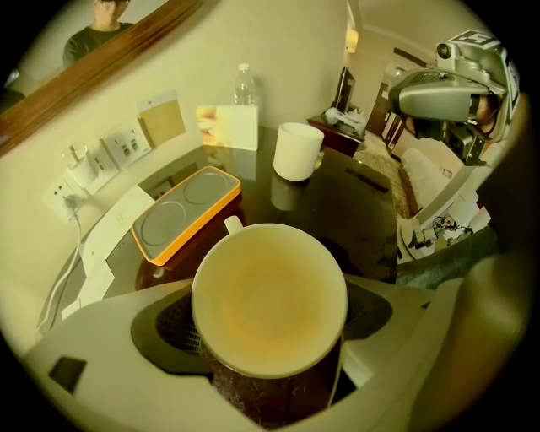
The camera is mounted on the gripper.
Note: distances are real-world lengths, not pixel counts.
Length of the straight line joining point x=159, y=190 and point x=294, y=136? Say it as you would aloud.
Twenty-eight centimetres
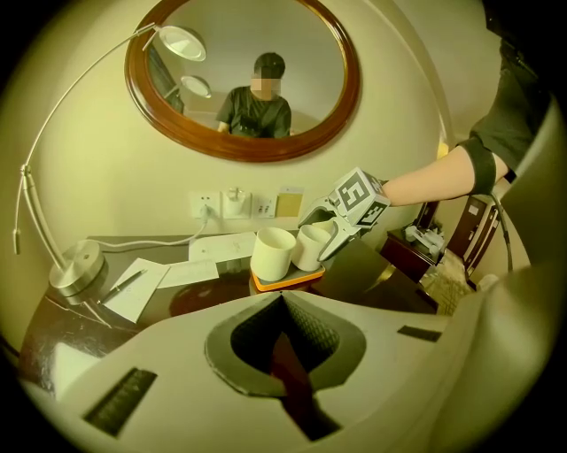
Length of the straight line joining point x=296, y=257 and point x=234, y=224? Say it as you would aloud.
Twenty-five centimetres
